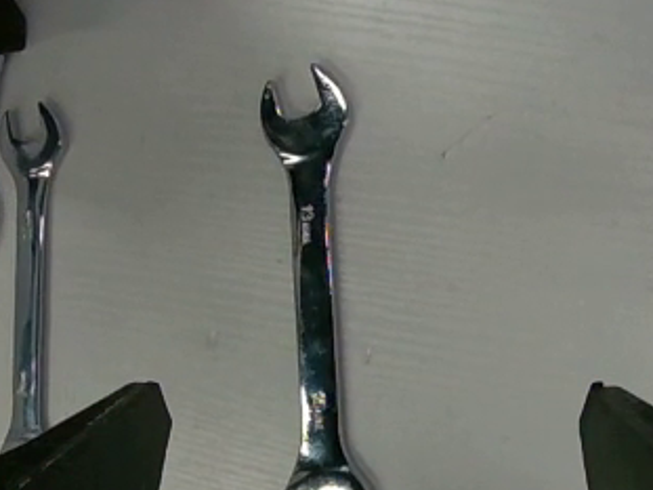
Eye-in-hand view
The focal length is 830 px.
Q1. Along the viewing direction, how far away is the spot at pixel (248, 5), in cm?
A1. 27.0 centimetres or so.

Q2. Which of these is closer to the viewer: the spot at pixel (116, 446) or the spot at pixel (261, 87)?
A2. The spot at pixel (116, 446) is closer.

Q3. How far away does the spot at pixel (246, 320) sit from the point where this was shot, in cm?
A3. That's 27.3 centimetres.

